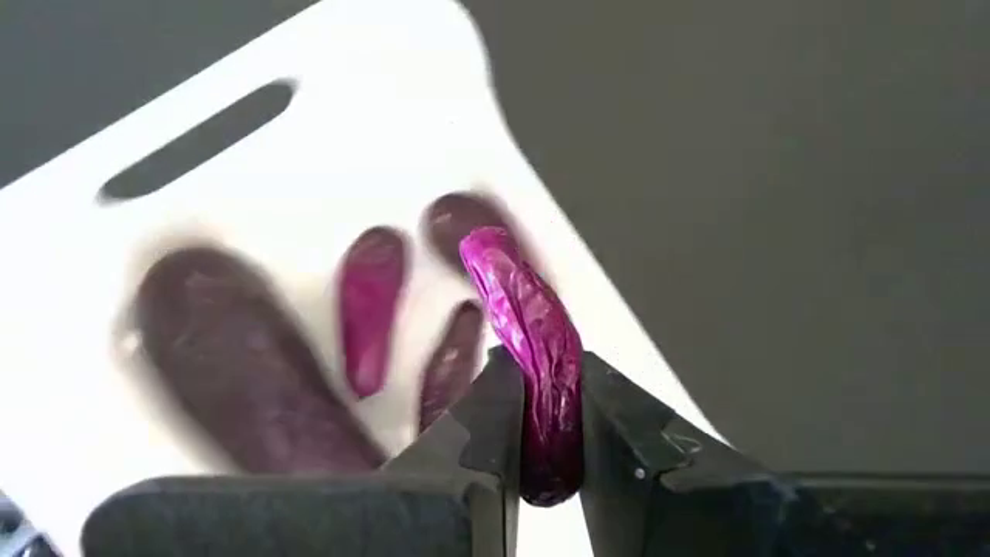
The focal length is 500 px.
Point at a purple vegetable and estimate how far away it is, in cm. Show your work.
Pixel: (373, 273)
Edges: (339, 305), (395, 316)
Apparent size = √((395 - 339)² + (316 - 305)²) = 57 px
True size ≈ 2.2 cm
Depth = focal length × true size / apparent size = 500 × 2.2 / 57 = 19.3 cm
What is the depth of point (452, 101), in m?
0.21
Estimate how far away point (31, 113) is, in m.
0.20
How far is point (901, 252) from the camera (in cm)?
24.0
